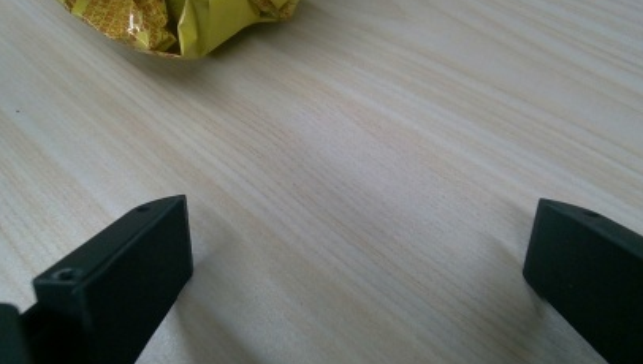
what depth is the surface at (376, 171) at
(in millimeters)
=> ~111 mm
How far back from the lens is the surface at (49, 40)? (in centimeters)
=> ~13.8 cm
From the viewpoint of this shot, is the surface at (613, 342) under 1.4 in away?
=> no
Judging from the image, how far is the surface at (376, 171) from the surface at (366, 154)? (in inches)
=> ~0.3 in
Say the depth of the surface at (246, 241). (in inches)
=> ~4.0 in
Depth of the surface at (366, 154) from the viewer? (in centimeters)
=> ~11.4 cm
